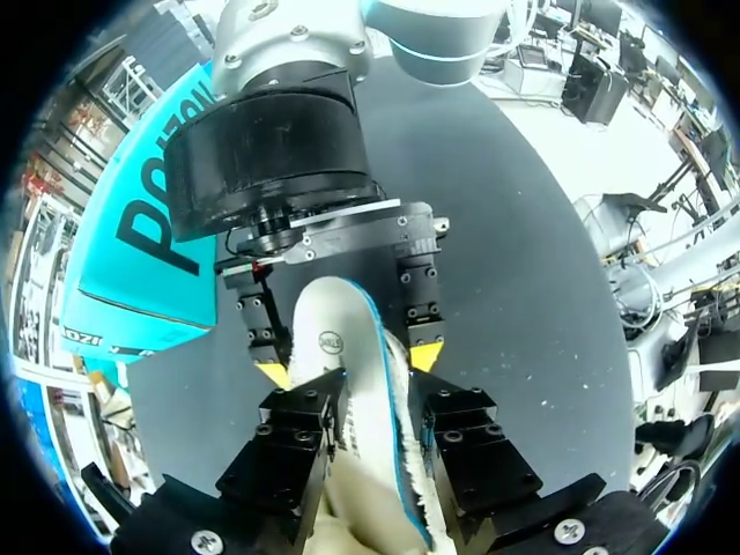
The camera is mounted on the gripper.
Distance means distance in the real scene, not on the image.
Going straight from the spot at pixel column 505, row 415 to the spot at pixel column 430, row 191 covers 19.3 cm.
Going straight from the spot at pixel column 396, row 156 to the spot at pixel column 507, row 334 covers 19.1 cm.
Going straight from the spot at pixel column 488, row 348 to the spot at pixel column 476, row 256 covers 7.1 cm.
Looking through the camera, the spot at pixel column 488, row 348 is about 15.8 cm away.
